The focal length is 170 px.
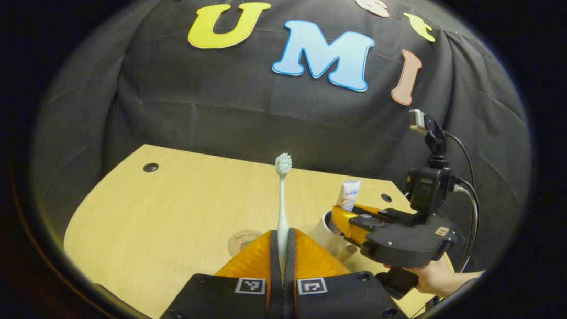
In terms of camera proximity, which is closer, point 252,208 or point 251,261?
point 251,261

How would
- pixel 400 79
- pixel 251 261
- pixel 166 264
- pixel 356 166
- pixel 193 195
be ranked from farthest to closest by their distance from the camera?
pixel 356 166
pixel 400 79
pixel 193 195
pixel 166 264
pixel 251 261

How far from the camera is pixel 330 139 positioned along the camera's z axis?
776 mm

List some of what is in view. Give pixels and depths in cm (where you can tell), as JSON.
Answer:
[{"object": "white toothpaste tube", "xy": [349, 194]}, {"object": "round brown coaster", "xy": [241, 242], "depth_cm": 34.9}, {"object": "white cup", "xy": [325, 230]}, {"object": "pale toothbrush", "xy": [282, 200]}, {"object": "light wooden table", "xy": [157, 216], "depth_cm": 33.1}]

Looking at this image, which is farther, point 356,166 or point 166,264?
point 356,166

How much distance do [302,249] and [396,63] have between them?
36.44 inches

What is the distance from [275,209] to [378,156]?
665mm

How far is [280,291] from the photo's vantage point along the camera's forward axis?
0.171ft

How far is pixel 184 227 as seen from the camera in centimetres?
33.4

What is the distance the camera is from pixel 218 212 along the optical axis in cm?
41.9

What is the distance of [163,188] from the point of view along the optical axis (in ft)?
1.42

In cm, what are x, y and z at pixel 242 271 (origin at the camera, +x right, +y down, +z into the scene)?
(-2.1, 6.6, 6.7)

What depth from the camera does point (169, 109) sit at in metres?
0.66

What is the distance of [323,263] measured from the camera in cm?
7.7

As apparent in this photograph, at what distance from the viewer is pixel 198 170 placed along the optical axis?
0.58 metres

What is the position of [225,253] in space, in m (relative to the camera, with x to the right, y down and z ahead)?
(-0.132, 0.240, 0.306)

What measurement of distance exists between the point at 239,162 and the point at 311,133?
356 millimetres

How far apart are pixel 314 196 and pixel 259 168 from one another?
0.857 feet
